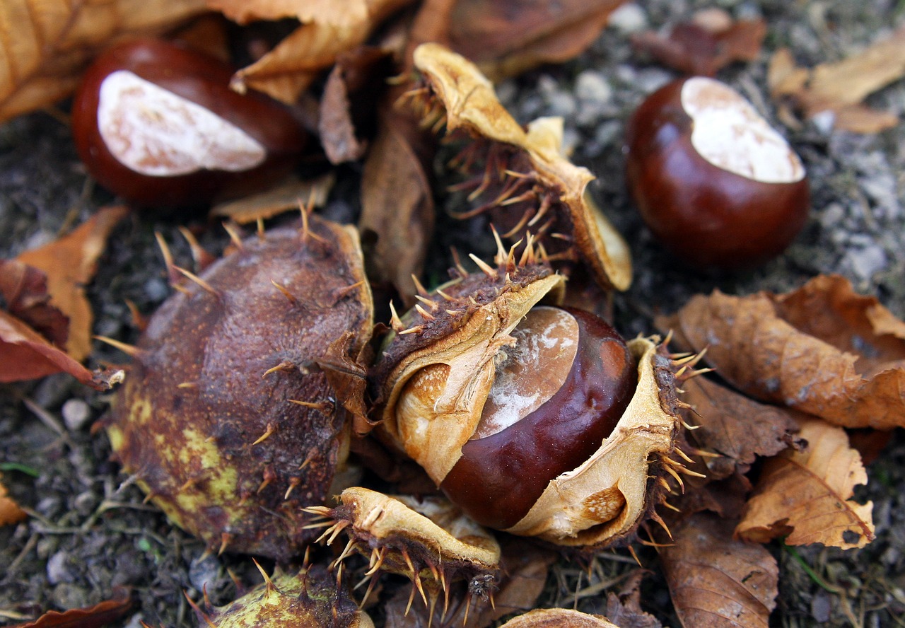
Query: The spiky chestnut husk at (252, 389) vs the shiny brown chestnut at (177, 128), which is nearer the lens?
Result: the spiky chestnut husk
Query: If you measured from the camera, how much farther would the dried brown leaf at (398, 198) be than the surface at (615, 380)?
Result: 3.2cm
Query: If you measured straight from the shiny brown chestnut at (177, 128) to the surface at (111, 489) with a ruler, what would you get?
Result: 6.0cm
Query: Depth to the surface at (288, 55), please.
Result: 15.5cm
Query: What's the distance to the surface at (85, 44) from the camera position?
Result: 16.2cm
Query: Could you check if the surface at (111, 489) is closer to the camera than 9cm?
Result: no
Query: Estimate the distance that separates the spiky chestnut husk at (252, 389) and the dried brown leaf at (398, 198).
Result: 4.6cm
